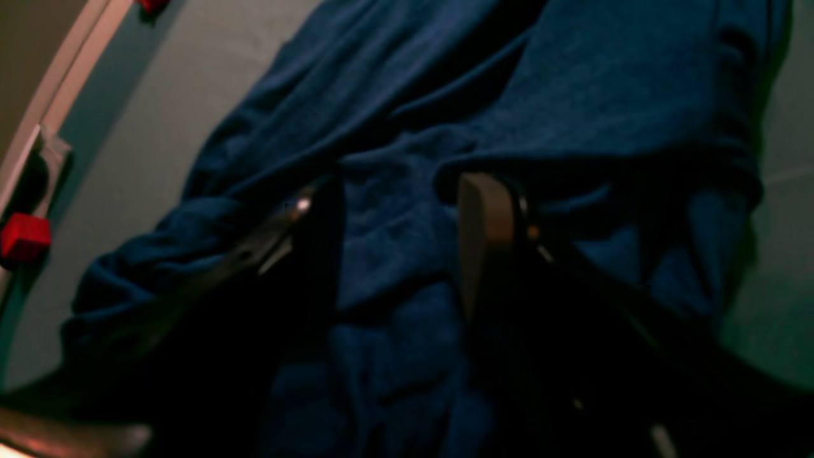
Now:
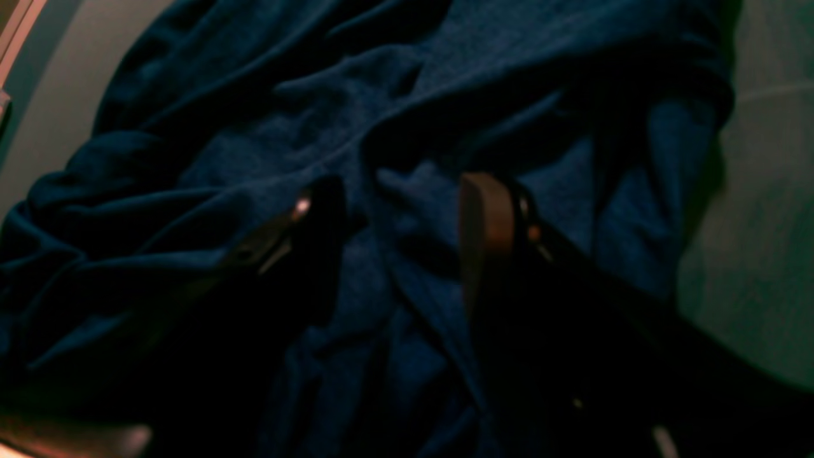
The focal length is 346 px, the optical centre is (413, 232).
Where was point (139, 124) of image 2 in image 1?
[224, 191]
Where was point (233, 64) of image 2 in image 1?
[306, 140]
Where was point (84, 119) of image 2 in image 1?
[169, 181]
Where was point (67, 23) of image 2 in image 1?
[150, 95]
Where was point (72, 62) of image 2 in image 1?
[156, 129]
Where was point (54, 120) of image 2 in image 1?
[141, 180]
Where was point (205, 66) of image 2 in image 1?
[283, 142]
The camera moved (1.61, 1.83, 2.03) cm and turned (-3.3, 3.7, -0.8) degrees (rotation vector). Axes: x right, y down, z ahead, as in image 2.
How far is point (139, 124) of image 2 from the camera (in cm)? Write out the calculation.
Match in image 1: (224, 191)
Lens distortion: small
Corrected for the turn = (224, 191) rotated by (3.3, -3.7, 0.8) degrees = (193, 166)
Disparity in x = 193 - 139 = 54 px
Pixels from centre = 193 - 413 = -220 px
Depth = (focal length × move right - pixels from centre × move ahead) / disparity = (346 × 1.61 - (-220) × 2.03) / 54 = (557.06 - (-446.6)) / 54 = 1003.66 / 54 = 18.6 cm
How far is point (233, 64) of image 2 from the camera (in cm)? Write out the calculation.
Match in image 1: (306, 140)
Lens distortion: small
Corrected for the turn = (306, 140) rotated by (3.3, -3.7, 0.8) degrees = (280, 114)
Disparity in y = 114 - 64 = 50 px
Pixels from centre = 114 - 232 = -118 px
Depth = (focal length × move down - pixels from centre × move ahead) / disparity = (346 × 1.83 - (-118) × 2.03) / 50 = (633.18 - (-239.54)) / 50 = 872.72 / 50 = 17.5 cm
